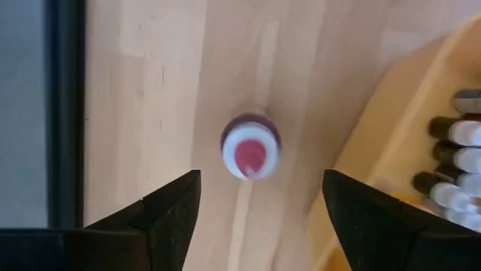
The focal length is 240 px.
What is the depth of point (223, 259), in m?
0.238
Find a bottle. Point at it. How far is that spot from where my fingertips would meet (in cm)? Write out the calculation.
Where the fingertips would meet: pixel (265, 181), depth: about 11.0 cm
Bottle: pixel (452, 129), depth: about 18.1 cm
Ahead = object depth - fingertip depth = 18.1 - 11.0 = 7.1 cm
Right of the fingertips: about 14.7 cm
Down from the fingertips: about -2.6 cm
Total distance = sqrt(ahead^2 + right^2 + down^2) = sqrt(7.1^2 + 14.7^2 + (-2.6)^2) = 16.5 cm
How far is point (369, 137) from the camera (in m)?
0.166
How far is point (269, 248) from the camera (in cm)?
23.4
